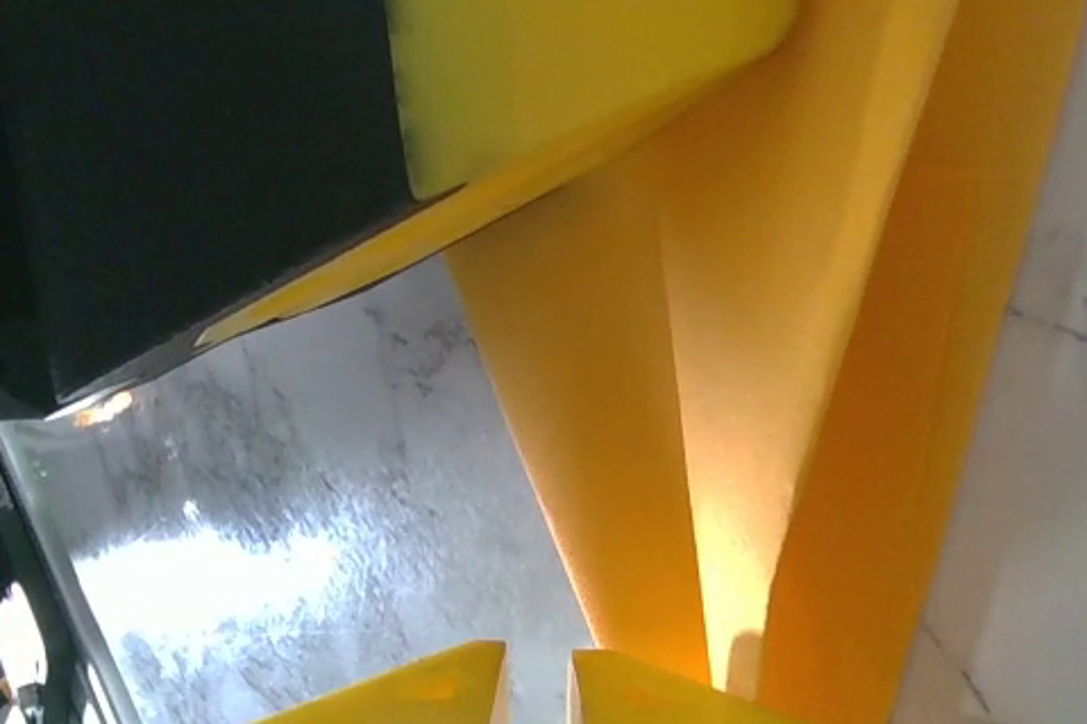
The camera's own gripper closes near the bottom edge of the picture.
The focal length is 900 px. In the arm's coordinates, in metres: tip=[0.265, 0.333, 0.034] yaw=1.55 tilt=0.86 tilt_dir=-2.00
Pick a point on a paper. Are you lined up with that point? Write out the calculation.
Paper: at (809, 359)
Spot straight below the gripper: (665, 632)
Gap right in the picture ≈ 0.019 m
Gap up in the picture ≈ 0.035 m
Picture right, in the arm's axes = (cos(yaw), sin(yaw)) = (cos(1.55), sin(1.55)) = (0.021, 1.000)
Picture up, in the arm's axes = (-sin(yaw), cos(yaw)) = (-1.000, 0.021)
Move = gap right × picture right + gap up × picture up = 0.019 × (0.021, 1.000) + 0.035 × (-1.000, 0.021) = (-0.035, 0.020) m
New position = tip + move = (0.265, 0.333) + (-0.035, 0.020) = (0.230, 0.353) m
Distance to move = √((-0.035)² + 0.020²) = 0.040 m
Lined up (within 0.02 m)? 0.040 ≥ 0.02, so no
